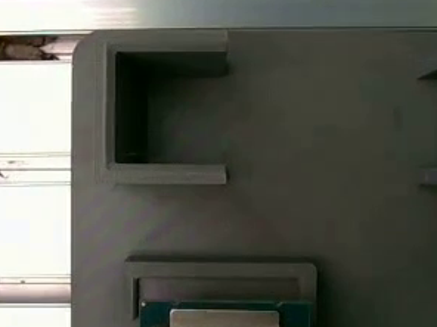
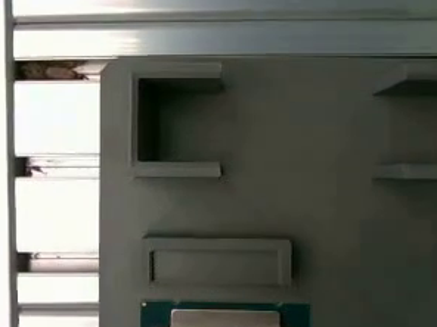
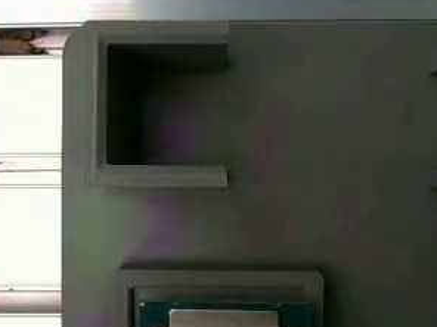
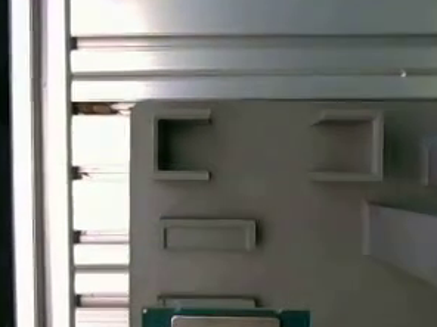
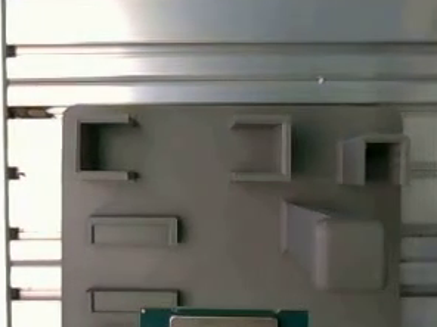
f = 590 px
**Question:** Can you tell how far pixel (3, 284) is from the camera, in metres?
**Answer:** 0.374 metres.

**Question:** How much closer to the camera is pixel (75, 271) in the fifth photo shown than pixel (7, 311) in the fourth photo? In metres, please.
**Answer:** 0.810 metres.

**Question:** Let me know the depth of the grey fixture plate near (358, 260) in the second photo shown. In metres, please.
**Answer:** 0.234 metres.

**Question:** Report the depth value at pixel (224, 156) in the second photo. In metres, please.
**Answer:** 0.233 metres.

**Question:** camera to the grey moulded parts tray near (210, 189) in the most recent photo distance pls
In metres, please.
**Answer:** 0.373 metres.

